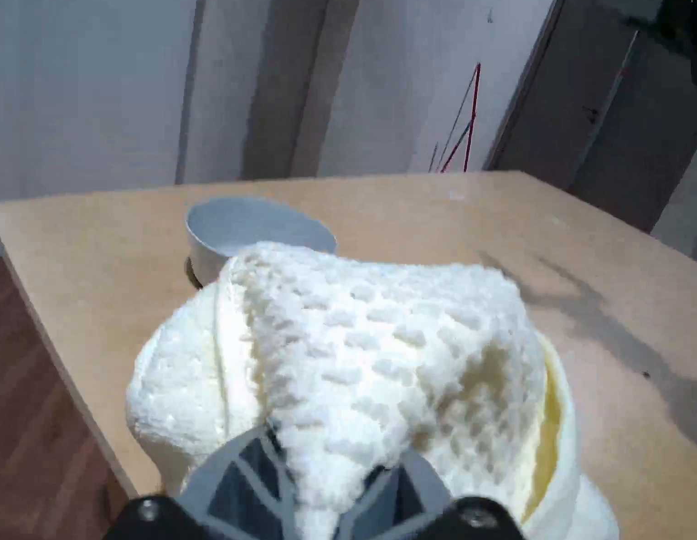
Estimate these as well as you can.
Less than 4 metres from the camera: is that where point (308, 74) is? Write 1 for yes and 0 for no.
1
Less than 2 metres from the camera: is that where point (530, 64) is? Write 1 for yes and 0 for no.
0
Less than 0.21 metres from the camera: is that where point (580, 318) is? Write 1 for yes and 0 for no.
0
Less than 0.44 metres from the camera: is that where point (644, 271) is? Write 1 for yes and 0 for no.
0
